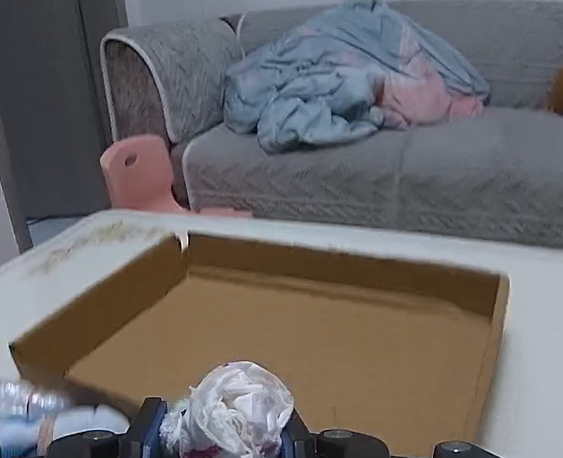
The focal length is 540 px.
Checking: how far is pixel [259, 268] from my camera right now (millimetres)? 513
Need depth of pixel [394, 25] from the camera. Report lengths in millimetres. 1608
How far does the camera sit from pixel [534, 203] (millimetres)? 1127
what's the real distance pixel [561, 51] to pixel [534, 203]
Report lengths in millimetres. 670
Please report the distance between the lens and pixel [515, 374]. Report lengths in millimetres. 364
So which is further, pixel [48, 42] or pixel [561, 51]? pixel [48, 42]
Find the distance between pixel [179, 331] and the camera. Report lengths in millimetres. 454
